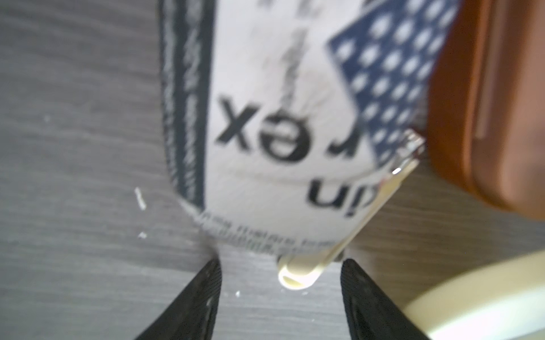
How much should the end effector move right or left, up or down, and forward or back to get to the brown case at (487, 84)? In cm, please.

Right 6.3cm, then up 8.2cm, then back 0.2cm

